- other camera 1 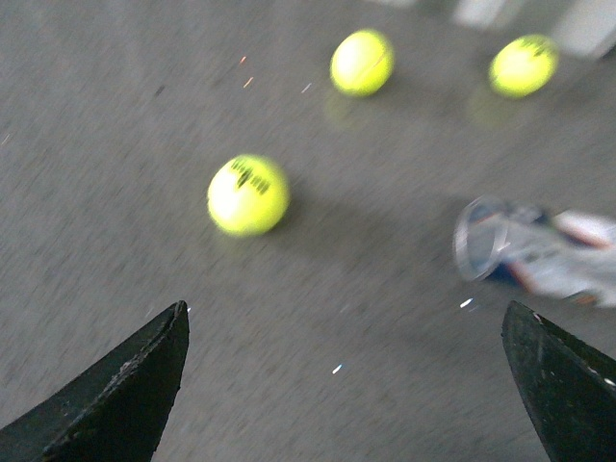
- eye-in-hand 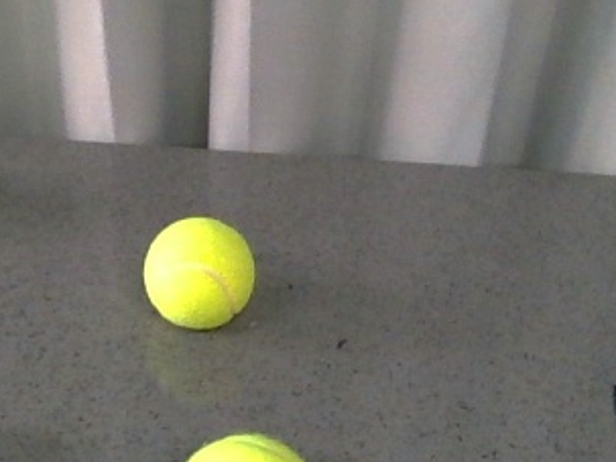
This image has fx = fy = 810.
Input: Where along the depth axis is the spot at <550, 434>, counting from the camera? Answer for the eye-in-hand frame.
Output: Approximately 471 millimetres
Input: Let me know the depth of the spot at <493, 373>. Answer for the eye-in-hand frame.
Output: Approximately 505 millimetres
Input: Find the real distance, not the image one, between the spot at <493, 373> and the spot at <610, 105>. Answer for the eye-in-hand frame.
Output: Approximately 310 millimetres
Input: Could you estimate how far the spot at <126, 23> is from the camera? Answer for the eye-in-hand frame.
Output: Approximately 622 millimetres
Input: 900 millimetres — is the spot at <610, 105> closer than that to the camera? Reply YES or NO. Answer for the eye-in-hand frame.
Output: YES
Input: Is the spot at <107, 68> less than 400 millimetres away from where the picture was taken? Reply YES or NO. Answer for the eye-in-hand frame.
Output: NO
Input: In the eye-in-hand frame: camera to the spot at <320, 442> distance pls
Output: Approximately 447 millimetres
